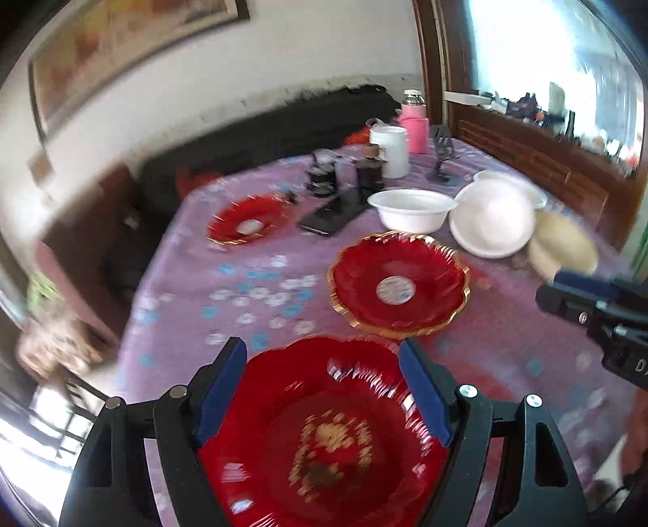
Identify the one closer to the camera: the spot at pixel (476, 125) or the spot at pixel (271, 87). the spot at pixel (476, 125)
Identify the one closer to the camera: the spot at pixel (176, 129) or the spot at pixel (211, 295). the spot at pixel (211, 295)
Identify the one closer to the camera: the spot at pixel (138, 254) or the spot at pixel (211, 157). the spot at pixel (138, 254)
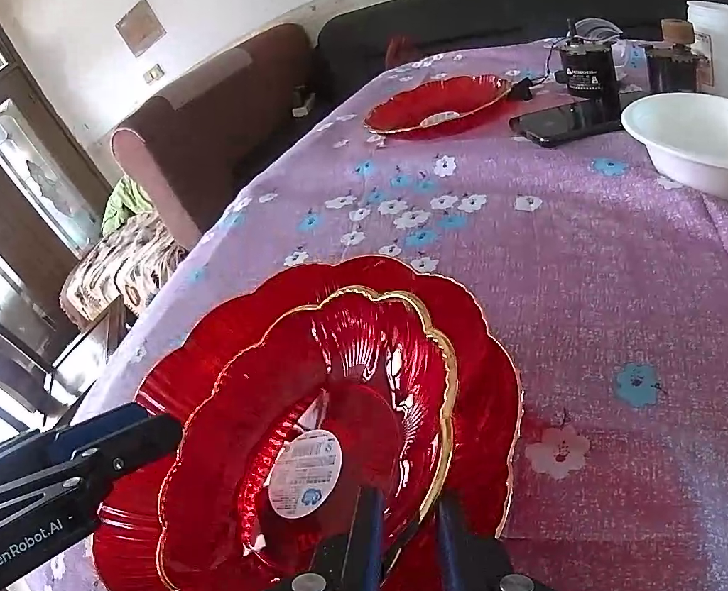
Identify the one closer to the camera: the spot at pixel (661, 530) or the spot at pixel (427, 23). the spot at pixel (661, 530)
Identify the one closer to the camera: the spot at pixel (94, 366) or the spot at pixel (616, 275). the spot at pixel (616, 275)
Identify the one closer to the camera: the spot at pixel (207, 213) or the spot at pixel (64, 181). the spot at pixel (207, 213)
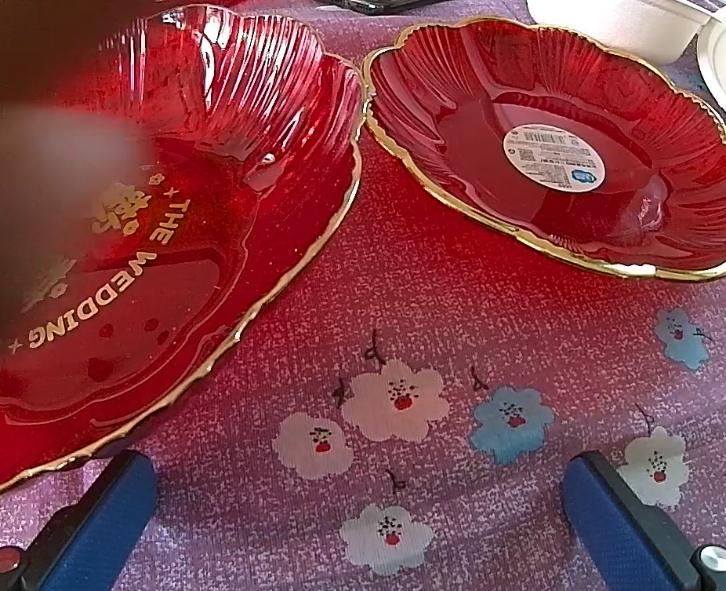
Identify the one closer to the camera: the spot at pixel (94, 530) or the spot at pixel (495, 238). the spot at pixel (94, 530)
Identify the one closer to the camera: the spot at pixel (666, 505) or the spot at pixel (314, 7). the spot at pixel (666, 505)
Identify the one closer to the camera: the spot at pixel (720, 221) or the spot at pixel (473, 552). the spot at pixel (473, 552)
